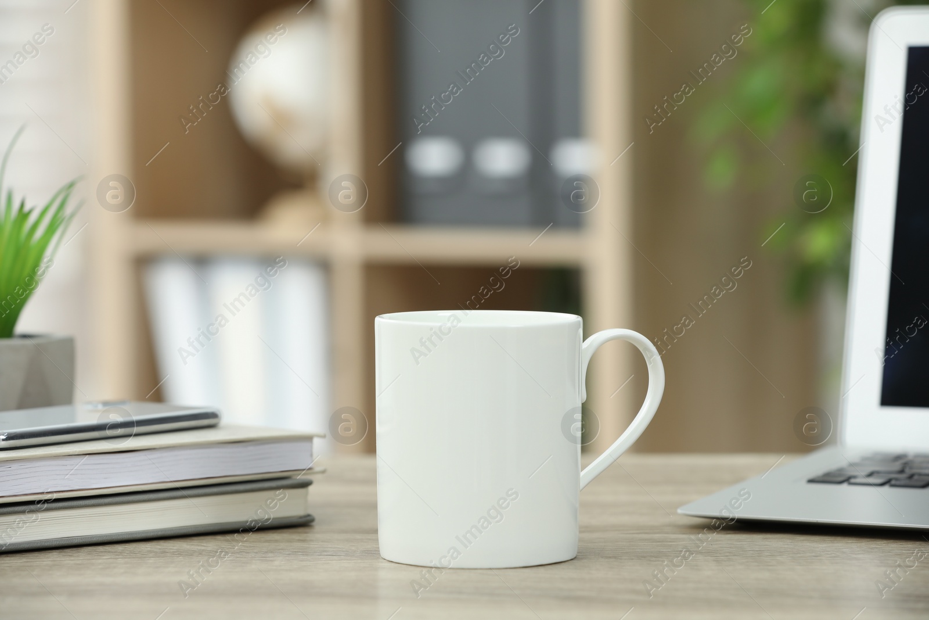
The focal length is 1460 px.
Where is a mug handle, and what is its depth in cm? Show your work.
Pixel: (645, 405)
Edge pixels: (586, 485), (633, 331)
Size in the image = sqrt((633 - 586)**2 + (485 - 331)**2) = 161 px
Real size ~ 6.9 cm
Distance = focal length * real size / size in the image = 1460 * 6.9 / 161 = 62.6 cm
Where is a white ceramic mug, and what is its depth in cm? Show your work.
Pixel: (486, 436)
Edge pixels: (430, 564), (539, 313)
Size in the image = sqrt((539 - 430)**2 + (564 - 313)**2) = 274 px
Real size ~ 11.2 cm
Distance = focal length * real size / size in the image = 1460 * 11.2 / 274 = 59.7 cm
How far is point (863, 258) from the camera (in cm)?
72.5
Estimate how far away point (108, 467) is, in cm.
63.7
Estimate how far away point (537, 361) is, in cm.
59.7
